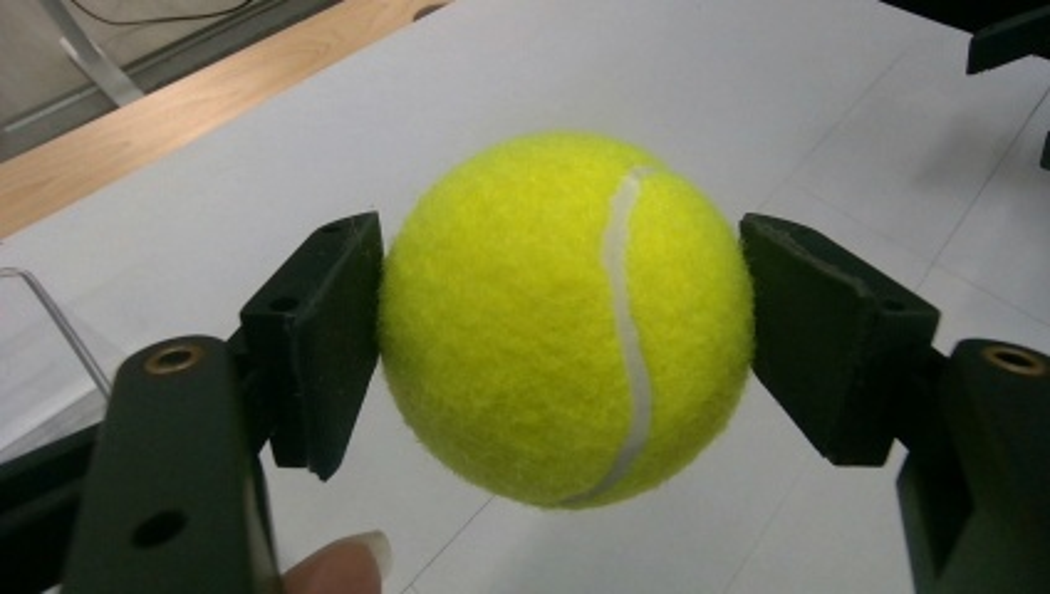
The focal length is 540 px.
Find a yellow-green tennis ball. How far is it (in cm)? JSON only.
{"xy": [565, 298], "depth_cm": 8.1}
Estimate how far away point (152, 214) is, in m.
0.311
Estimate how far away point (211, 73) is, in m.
0.425
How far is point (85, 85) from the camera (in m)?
1.503
